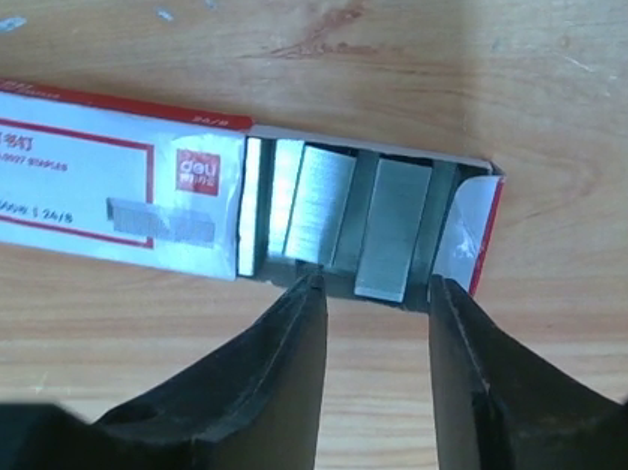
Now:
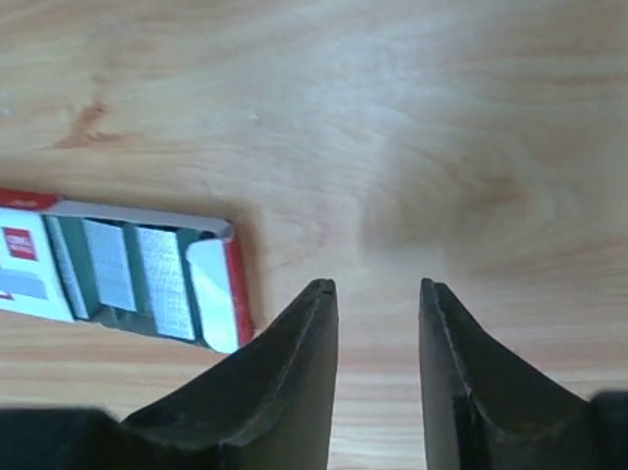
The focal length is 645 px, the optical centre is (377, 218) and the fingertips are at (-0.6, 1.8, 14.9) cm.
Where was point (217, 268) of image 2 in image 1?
[479, 213]
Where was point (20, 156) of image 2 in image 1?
[206, 63]
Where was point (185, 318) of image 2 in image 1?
[400, 275]
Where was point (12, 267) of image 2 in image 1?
[172, 203]
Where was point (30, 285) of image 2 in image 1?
[192, 228]
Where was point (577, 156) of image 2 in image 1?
out of view
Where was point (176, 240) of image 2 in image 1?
[430, 176]
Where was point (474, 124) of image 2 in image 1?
out of view
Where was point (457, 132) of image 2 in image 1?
out of view
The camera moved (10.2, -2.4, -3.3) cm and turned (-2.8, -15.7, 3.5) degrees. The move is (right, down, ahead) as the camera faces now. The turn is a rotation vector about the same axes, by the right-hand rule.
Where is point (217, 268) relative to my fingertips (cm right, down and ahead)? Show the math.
Same point in image 1: (479, 213)
Lens distortion: small
Corrected for the turn = (479, 213) rotated by (2.8, 15.7, -3.5) degrees = (672, 167)
Parallax in x = 672 - 217 = 455 px
Pixels from centre = 672 - 377 = 295 px
Depth = (focal length * move right - pixels from centre * move ahead) / parallax = (645 * 10.2 - 295 * (-3.3)) / 455 = (6579 - (-973.5)) / 455 = 7552.5 / 455 = 16.6 cm
Right of the camera = (x - centre x) * depth / focal length = (217 - 377) * 16.6 / 645 = -4.1 cm
Down from the camera = (y - centre y) * depth / focal length = (268 - 218) * 16.6 / 645 = 1.3 cm
Offset = (right, down, depth) - fingertips = (-4.1, 1.3, 16.6) - (-0.6, 1.8, 14.9) = (-3.5, -0.5, 1.7) cm
Between the fingers? maybe
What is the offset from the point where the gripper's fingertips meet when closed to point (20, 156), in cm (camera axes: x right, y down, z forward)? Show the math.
Same point in image 1: (206, 63)
Lens distortion: small
Corrected for the turn = (206, 63) rotated by (2.8, 15.7, -3.5) degrees = (376, 40)
Parallax in x = 376 - 20 = 356 px
Pixels from centre = 376 - 377 = -1 px
Depth = (focal length * move right - pixels from centre * move ahead) / parallax = (645 * 10.2 - (-1) * (-3.3)) / 356 = (6579 - 3.3) / 356 = 6575.7 / 356 = 18.5 cm
Right of the camera = (x - centre x) * depth / focal length = (20 - 377) * 18.5 / 645 = -10.2 cm
Down from the camera = (y - centre y) * depth / focal length = (156 - 218) * 18.5 / 645 = -1.8 cm
Offset = (right, down, depth) - fingertips = (-10.2, -1.8, 18.5) - (-0.6, 1.8, 14.9) = (-9.6, -3.6, 3.6) cm
Between the fingers? no
